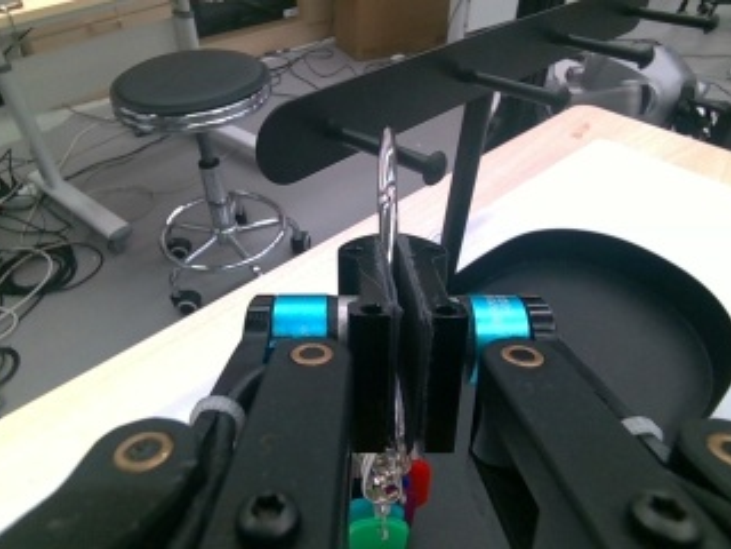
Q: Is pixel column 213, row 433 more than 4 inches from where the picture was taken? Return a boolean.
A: False
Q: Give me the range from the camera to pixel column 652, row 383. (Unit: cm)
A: About 30.4 centimeters
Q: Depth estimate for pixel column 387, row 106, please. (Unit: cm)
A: About 16.2 centimeters
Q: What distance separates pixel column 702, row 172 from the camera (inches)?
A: About 20.0 inches
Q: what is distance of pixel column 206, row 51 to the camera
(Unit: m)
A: About 1.053 meters
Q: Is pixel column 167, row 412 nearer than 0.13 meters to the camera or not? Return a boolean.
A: False
